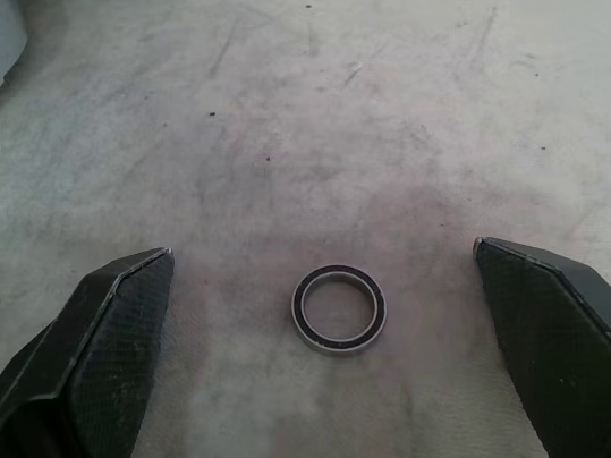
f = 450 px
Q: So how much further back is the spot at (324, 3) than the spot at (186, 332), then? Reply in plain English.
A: About 67 millimetres.
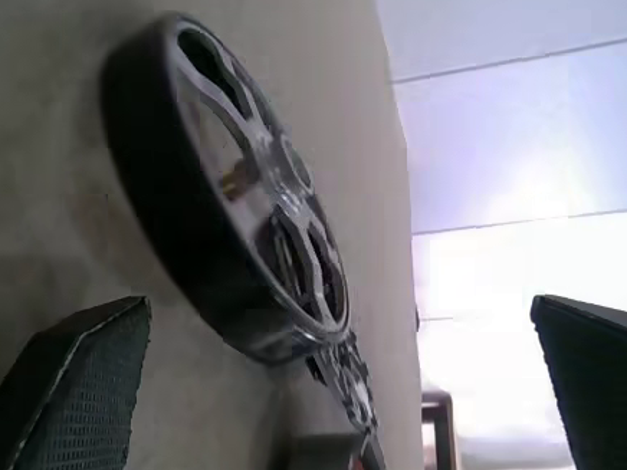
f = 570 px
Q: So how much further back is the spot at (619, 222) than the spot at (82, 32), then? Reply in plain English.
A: About 828 millimetres.
